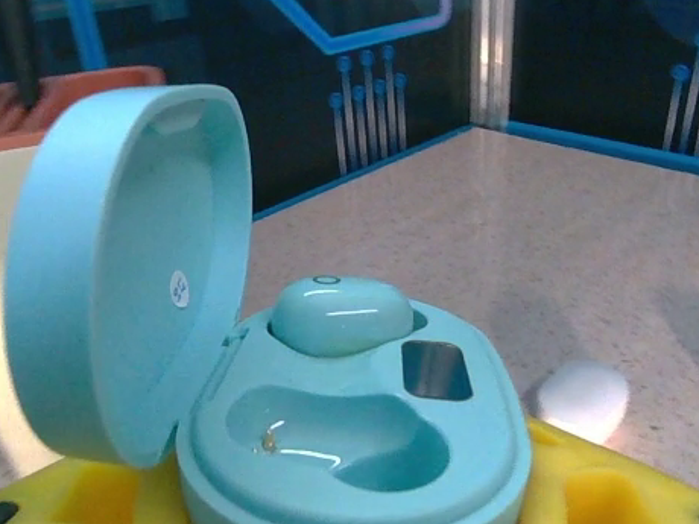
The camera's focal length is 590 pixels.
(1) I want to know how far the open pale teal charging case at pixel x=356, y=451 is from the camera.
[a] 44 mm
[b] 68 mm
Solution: b
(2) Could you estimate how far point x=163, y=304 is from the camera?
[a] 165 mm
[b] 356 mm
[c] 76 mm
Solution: c
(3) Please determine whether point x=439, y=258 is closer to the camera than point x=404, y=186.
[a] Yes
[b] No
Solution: a
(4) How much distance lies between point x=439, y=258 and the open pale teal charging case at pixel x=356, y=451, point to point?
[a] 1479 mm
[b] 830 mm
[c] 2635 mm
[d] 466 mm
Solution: d
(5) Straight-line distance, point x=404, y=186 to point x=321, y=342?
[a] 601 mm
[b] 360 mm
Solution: a
